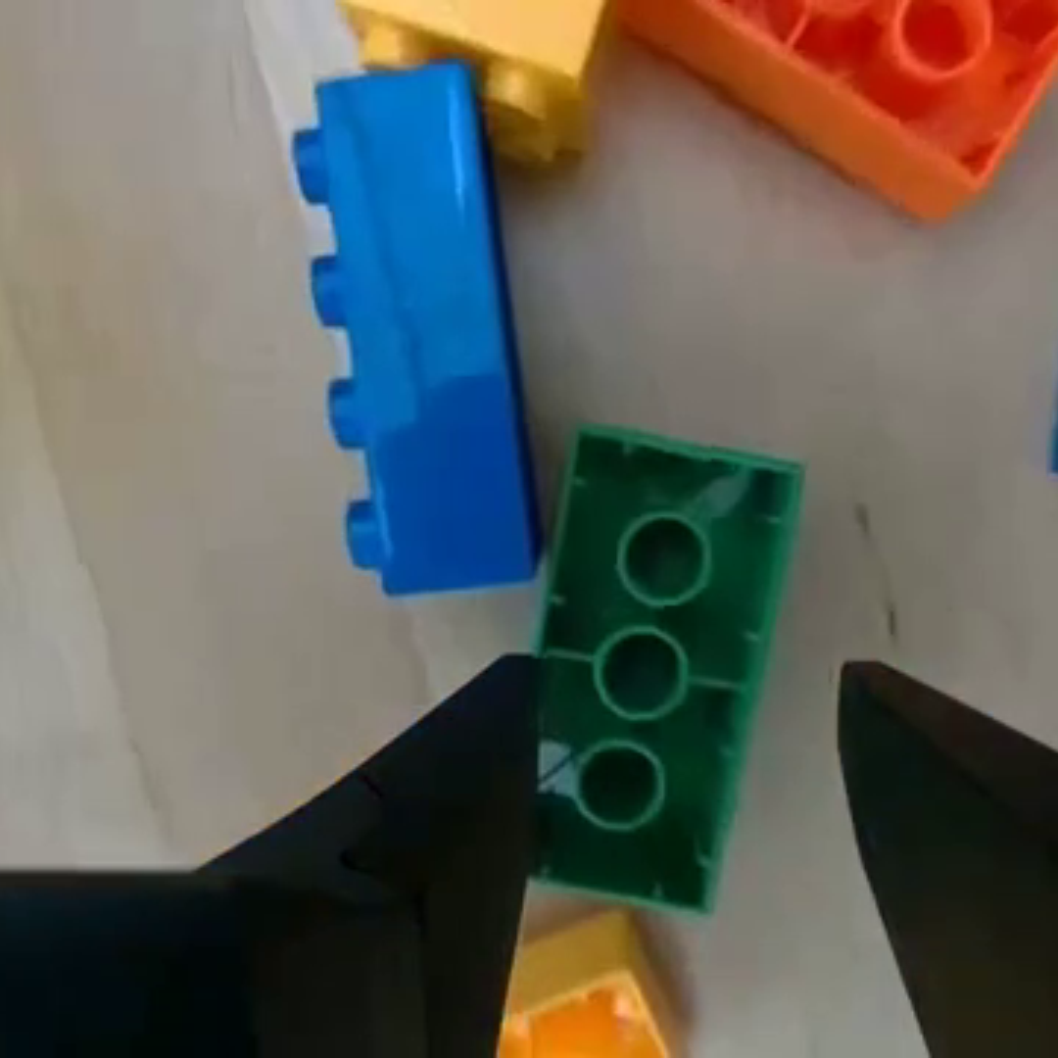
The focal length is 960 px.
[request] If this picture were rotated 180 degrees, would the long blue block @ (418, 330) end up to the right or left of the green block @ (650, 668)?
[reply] right
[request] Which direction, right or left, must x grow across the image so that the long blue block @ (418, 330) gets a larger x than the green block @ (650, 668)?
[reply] left
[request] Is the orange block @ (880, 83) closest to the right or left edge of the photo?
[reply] right
